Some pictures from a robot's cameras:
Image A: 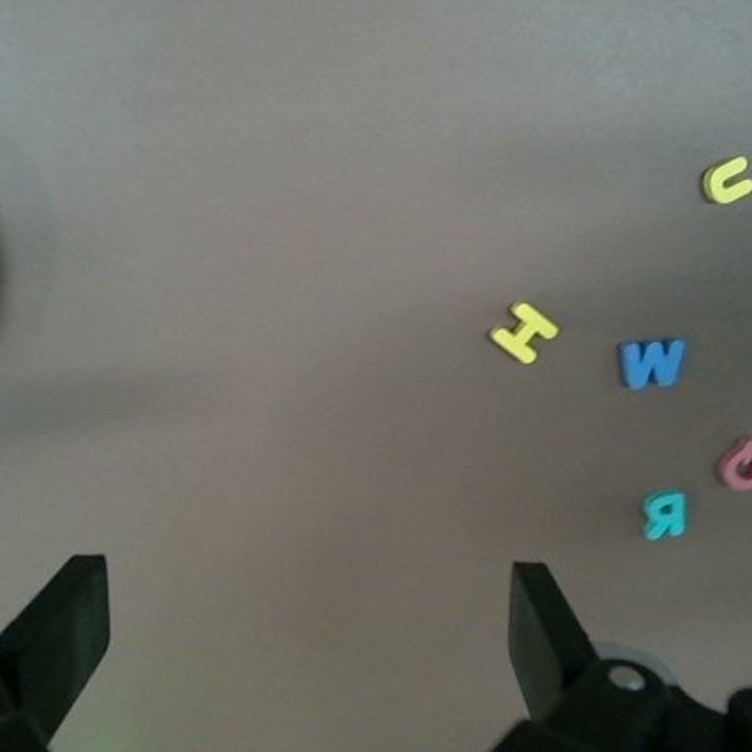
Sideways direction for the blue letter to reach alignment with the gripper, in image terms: left.
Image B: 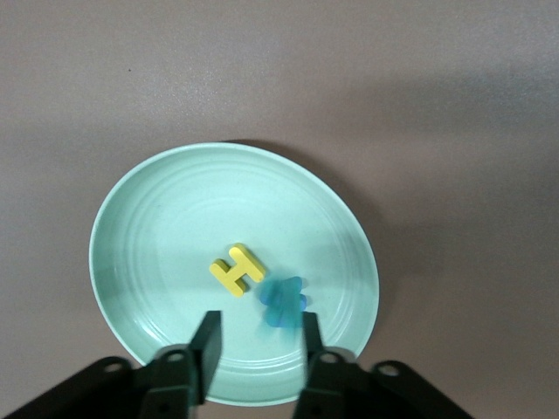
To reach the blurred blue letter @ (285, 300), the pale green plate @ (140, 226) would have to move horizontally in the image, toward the right.
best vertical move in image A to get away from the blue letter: down
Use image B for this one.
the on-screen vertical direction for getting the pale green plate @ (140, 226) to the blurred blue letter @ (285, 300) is down
